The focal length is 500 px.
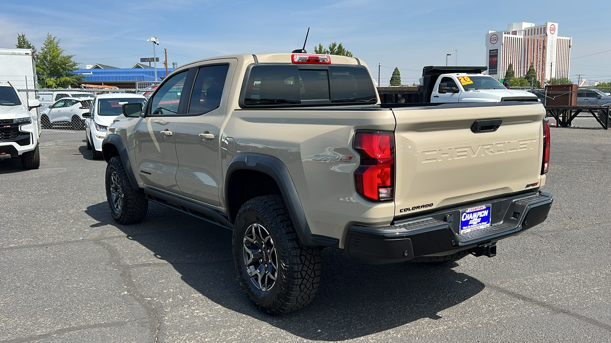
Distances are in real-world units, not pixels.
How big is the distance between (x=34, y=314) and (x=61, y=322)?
298 mm

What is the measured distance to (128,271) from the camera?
15.3 ft

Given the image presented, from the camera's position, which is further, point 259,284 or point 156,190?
point 156,190

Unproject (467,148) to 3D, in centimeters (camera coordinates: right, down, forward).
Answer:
(108, -16, 332)

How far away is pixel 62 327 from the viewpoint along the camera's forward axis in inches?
139

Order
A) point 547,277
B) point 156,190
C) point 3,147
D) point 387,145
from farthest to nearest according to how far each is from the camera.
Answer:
point 3,147
point 156,190
point 547,277
point 387,145

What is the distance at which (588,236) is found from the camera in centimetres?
559

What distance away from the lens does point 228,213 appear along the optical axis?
4234 mm

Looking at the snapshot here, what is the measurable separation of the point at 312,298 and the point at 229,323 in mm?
619

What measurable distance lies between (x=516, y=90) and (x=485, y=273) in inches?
590

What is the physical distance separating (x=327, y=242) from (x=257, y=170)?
858 millimetres

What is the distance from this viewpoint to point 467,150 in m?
3.32

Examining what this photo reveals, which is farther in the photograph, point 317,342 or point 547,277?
point 547,277

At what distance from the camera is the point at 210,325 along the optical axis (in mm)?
3559

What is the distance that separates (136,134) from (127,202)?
35.6 inches

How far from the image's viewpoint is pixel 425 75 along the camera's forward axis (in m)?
19.1

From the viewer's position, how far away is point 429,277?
4496 millimetres

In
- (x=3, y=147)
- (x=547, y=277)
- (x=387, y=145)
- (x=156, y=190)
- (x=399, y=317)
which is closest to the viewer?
(x=387, y=145)

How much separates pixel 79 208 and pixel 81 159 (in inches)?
243

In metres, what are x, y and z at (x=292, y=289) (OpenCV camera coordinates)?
(-0.09, 0.82, 3.46)

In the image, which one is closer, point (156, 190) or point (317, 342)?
point (317, 342)

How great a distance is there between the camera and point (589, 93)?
31.5 meters

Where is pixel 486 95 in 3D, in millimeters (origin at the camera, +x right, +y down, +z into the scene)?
(6116, -2558, 16922)
